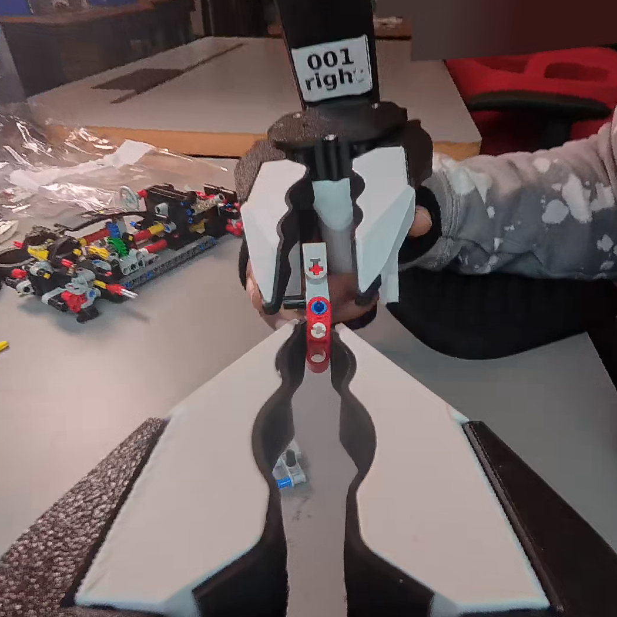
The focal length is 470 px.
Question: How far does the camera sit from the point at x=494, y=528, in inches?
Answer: 2.7

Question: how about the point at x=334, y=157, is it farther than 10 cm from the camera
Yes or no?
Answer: yes

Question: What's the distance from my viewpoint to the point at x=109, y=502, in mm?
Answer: 75

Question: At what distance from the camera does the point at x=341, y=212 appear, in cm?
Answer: 26.1

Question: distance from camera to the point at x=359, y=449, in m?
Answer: 0.101

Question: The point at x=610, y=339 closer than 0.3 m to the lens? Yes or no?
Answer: no

